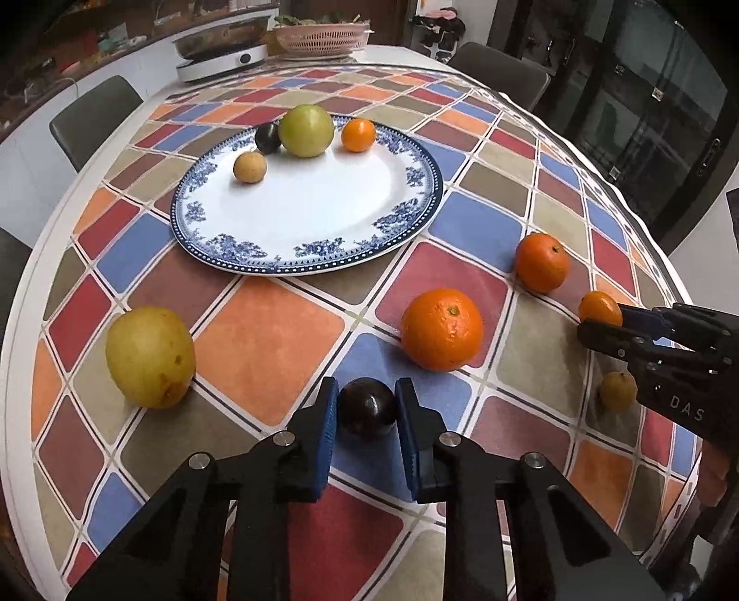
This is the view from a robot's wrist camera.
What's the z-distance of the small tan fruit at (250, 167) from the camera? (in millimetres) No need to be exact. About 187mm from the camera.
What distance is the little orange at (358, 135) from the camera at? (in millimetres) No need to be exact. It's about 211mm away.
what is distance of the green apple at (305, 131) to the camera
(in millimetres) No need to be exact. That's 190mm.
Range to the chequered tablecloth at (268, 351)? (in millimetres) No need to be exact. That's 139mm.
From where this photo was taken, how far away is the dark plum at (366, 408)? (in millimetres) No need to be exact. Its depth is about 104mm.
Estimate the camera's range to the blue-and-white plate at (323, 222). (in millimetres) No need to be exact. Close to 180mm.
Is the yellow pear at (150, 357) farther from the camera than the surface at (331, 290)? no
